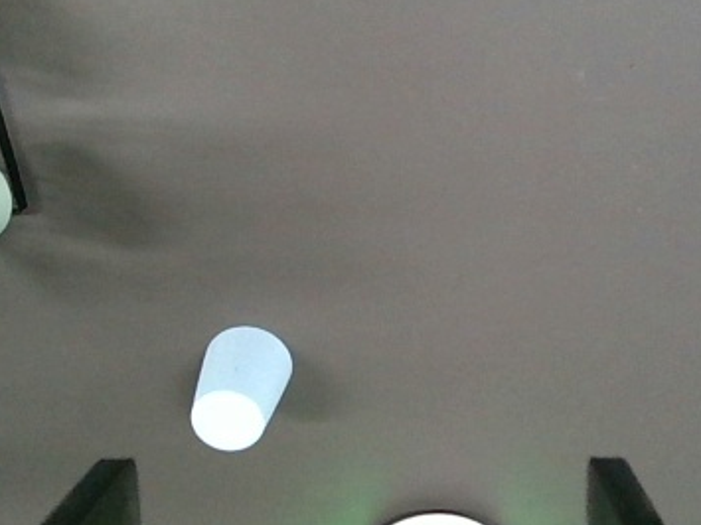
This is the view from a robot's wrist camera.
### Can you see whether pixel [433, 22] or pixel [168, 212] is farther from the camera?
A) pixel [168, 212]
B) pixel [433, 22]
A

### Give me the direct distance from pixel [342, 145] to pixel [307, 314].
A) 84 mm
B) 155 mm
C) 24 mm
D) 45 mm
B

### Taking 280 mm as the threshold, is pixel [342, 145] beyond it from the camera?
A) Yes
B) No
A

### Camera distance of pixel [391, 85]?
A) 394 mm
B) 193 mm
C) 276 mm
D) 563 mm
D

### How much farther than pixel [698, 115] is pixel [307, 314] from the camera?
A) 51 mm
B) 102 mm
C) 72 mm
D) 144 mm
B

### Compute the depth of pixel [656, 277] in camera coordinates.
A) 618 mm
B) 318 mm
A

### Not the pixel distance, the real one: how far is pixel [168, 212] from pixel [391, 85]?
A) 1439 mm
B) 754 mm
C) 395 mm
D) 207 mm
D

